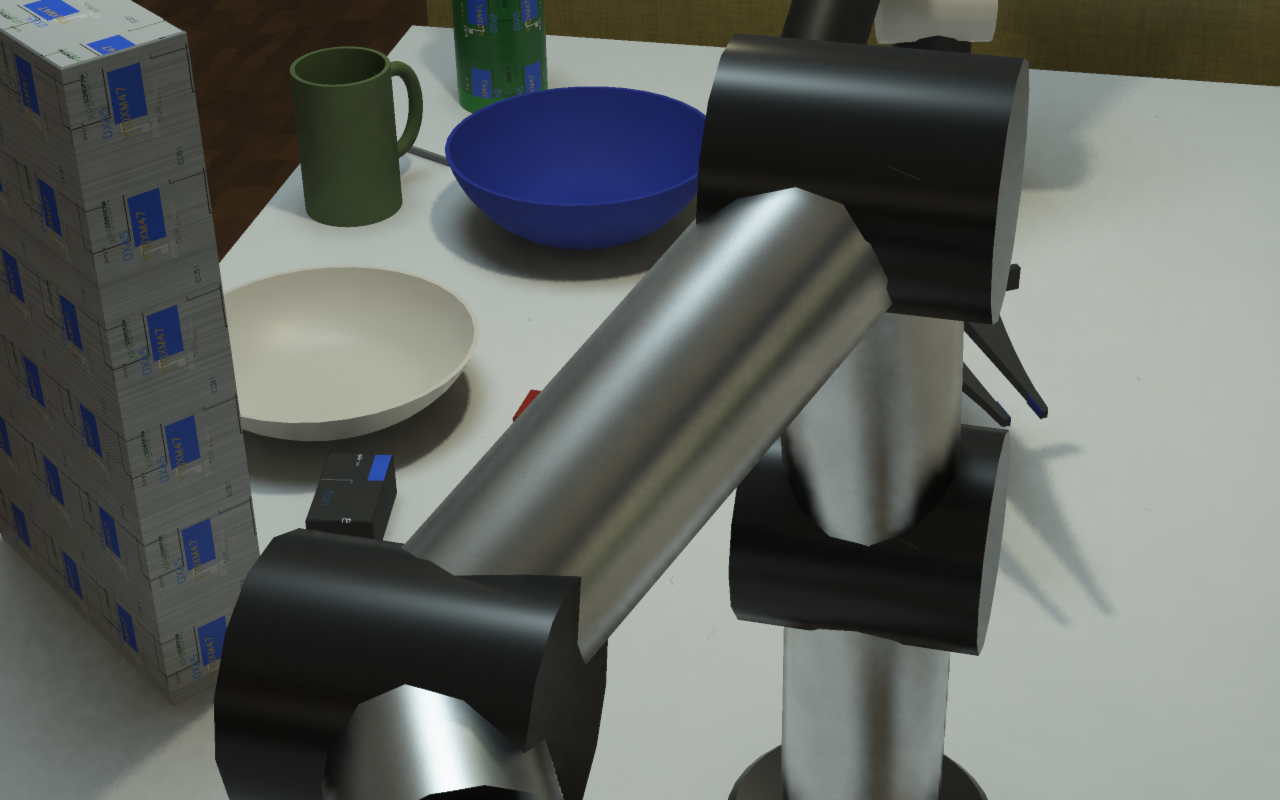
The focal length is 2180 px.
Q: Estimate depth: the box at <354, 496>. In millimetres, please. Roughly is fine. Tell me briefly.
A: About 1147 millimeters from the camera.
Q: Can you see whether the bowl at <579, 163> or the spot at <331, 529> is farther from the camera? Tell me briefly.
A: I think the bowl at <579, 163>.
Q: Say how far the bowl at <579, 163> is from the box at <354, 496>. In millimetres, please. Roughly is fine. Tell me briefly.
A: Roughly 433 millimeters.
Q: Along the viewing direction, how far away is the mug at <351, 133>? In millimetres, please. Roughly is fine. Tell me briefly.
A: Estimated at 1428 millimeters.
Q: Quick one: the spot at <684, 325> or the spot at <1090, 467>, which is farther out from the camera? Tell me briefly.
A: It would be the spot at <1090, 467>.
